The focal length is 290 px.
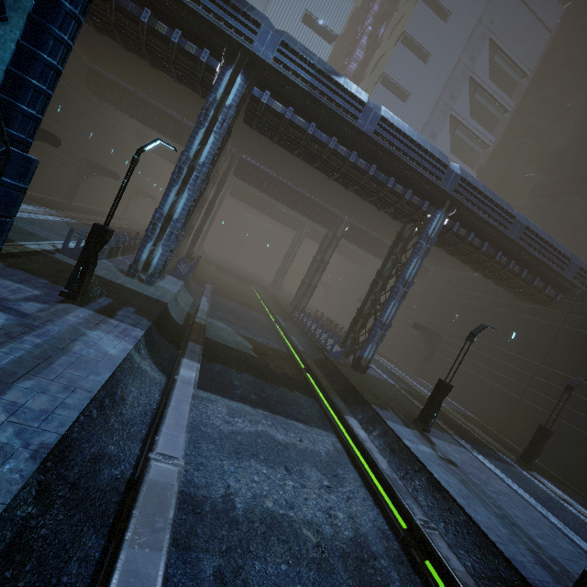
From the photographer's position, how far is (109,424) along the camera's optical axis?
20.0ft

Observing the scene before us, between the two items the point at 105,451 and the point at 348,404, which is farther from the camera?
the point at 348,404

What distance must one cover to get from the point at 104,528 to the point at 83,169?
35.2 metres

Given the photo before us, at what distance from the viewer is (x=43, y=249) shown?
12500 mm

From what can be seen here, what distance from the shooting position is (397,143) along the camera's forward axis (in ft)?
52.2

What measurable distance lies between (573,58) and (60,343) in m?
74.7

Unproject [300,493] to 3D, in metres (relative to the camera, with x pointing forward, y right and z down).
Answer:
(7.44, 0.17, 5.08)

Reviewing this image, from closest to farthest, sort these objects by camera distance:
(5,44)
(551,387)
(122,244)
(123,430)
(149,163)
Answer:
1. (5,44)
2. (123,430)
3. (122,244)
4. (551,387)
5. (149,163)

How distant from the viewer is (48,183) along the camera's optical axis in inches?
1059

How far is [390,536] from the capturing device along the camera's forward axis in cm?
754

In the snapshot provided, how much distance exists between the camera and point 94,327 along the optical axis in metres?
8.15

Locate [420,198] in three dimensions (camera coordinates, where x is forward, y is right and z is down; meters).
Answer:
(17.72, 7.67, -5.73)

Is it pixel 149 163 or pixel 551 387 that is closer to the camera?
pixel 551 387

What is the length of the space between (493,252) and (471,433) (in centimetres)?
1153

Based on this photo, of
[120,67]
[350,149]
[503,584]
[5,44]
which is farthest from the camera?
[120,67]

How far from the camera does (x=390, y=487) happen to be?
8.45m

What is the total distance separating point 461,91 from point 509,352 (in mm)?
40636

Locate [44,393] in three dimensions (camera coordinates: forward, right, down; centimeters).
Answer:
(515, -437, 175)

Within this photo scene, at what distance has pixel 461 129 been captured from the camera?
4512cm

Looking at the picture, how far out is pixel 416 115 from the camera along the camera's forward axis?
42406 mm

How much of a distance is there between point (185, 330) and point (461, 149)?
50685mm

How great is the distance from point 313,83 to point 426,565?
60.2ft

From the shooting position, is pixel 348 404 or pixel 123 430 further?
pixel 348 404
